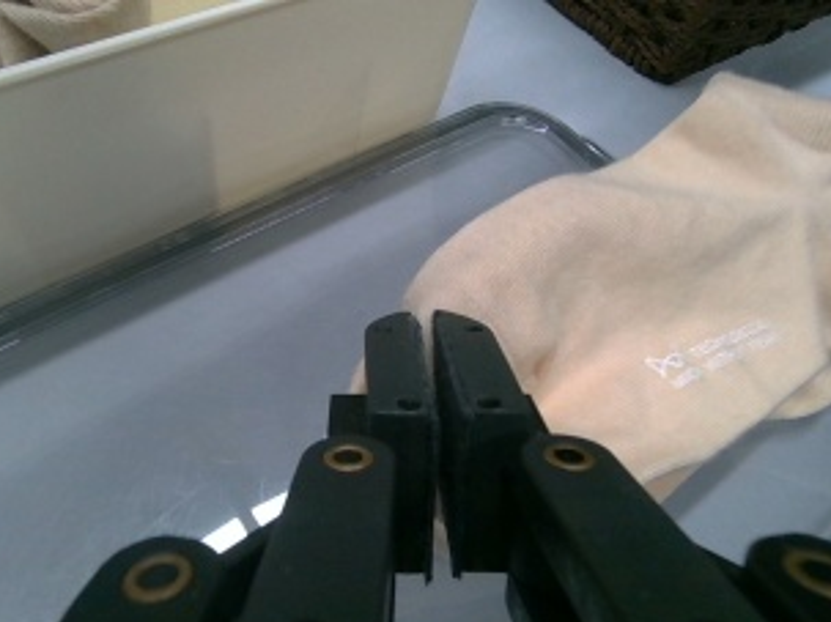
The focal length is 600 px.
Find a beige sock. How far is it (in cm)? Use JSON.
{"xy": [676, 278], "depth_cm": 13.8}
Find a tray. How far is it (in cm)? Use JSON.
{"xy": [97, 423], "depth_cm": 16.5}
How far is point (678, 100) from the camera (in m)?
0.27
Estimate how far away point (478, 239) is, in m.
0.12
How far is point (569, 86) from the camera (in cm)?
26.9
